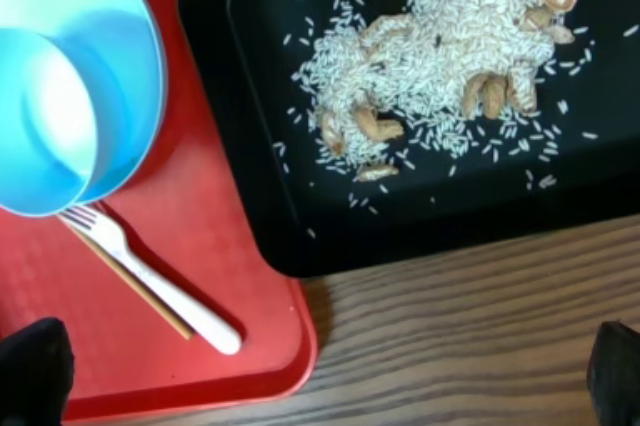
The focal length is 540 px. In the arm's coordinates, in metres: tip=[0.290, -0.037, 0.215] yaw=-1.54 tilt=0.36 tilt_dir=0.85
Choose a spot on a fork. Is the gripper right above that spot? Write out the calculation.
Fork: at (104, 230)
Where the gripper would land: (438, 141)
Gap right in the image ≈ -0.230 m
Gap up in the image ≈ -0.076 m
Image right, in the arm's axes = (cos(yaw), sin(yaw)) = (cos(-1.54), sin(-1.54)) = (0.031, -1.000)
Image up, in the arm's axes = (-sin(yaw), cos(yaw)) = (1.000, 0.031)
Move = gap right × image right + gap up × image up = -0.230 × (0.031, -1.000) + (-0.076) × (1.000, 0.031) = (-0.083, 0.228) m
New position = tip + move = (0.290, -0.037) + (-0.083, 0.228) = (0.207, 0.191) m
Distance to move = √((-0.083)² + 0.228²) = 0.243 m
Lined up (within 0.02 m)? 0.243 ≥ 0.02, so no
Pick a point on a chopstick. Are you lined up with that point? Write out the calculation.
Chopstick: at (155, 302)
Where the gripper would land: (438, 141)
Gap right in the image ≈ -0.192 m
Gap up in the image ≈ -0.125 m
Image right, in the arm's axes = (cos(yaw), sin(yaw)) = (cos(-1.54), sin(-1.54)) = (0.031, -1.000)
Image up, in the arm's axes = (-sin(yaw), cos(yaw)) = (1.000, 0.031)
Move = gap right × image right + gap up × image up = -0.192 × (0.031, -1.000) + (-0.125) × (1.000, 0.031) = (-0.131, 0.188) m
New position = tip + move = (0.290, -0.037) + (-0.131, 0.188) = (0.159, 0.151) m
Distance to move = √((-0.131)² + 0.188²) = 0.229 m
Lined up (within 0.02 m)? 0.229 ≥ 0.02, so no
